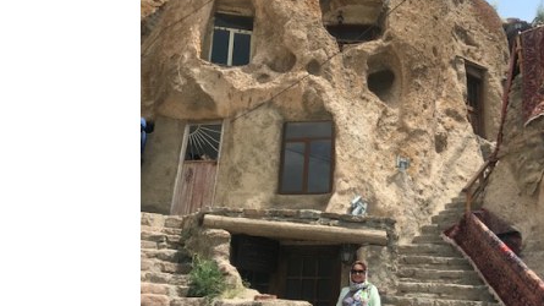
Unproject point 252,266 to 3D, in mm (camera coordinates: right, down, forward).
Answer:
(-278, 1644, 9656)

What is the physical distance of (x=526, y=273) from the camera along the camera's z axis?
7495 millimetres

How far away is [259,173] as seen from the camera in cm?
1257

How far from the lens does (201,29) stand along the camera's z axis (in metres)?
13.6

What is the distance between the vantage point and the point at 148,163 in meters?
13.7

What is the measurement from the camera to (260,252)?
9787 millimetres

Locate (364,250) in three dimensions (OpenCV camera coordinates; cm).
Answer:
(117, 124, 824)

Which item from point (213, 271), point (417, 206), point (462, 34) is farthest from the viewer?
point (462, 34)

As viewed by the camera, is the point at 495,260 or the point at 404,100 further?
the point at 404,100

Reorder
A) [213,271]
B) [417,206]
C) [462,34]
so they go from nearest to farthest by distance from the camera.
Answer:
1. [213,271]
2. [417,206]
3. [462,34]

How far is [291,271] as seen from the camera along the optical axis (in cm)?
1003

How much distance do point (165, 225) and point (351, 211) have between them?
389 centimetres

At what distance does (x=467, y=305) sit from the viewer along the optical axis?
8017 millimetres

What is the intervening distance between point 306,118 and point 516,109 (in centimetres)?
404

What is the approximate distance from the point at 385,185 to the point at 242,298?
20.0 feet

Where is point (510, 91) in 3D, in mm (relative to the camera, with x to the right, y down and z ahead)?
(4514, -1180, 11953)

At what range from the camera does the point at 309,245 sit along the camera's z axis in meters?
9.92

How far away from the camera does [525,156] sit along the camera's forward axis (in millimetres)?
10747

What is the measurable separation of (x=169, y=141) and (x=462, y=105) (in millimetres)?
6378

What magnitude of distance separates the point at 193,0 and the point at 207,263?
7913 mm

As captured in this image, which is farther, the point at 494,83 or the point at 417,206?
the point at 494,83

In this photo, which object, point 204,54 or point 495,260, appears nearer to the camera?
point 495,260

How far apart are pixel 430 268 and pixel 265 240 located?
247cm
